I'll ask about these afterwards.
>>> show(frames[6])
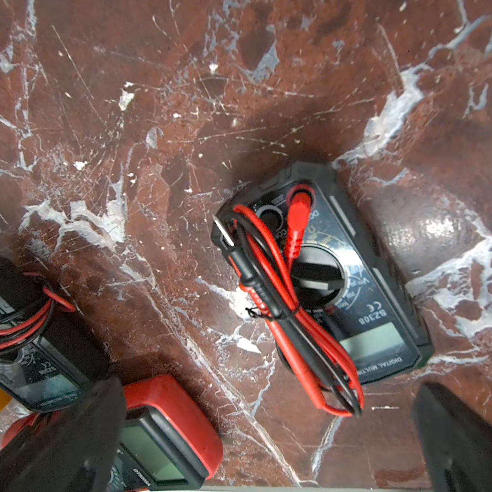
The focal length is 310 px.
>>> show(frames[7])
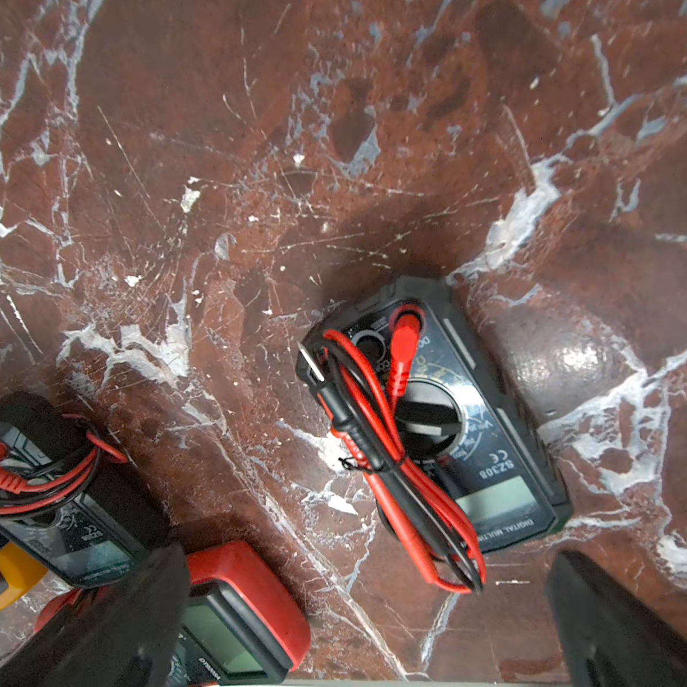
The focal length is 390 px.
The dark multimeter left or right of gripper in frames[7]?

Right

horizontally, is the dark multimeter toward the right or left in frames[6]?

Right

